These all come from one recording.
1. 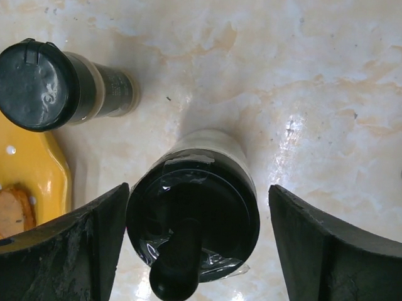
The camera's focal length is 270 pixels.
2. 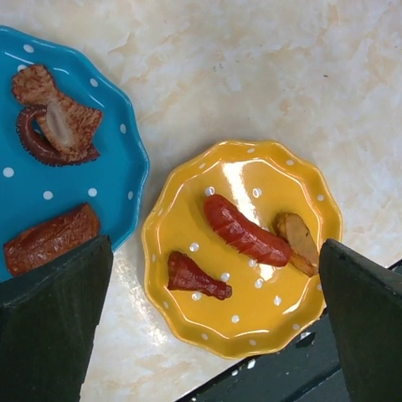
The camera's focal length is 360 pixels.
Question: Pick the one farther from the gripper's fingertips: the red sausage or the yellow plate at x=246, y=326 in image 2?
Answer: the yellow plate

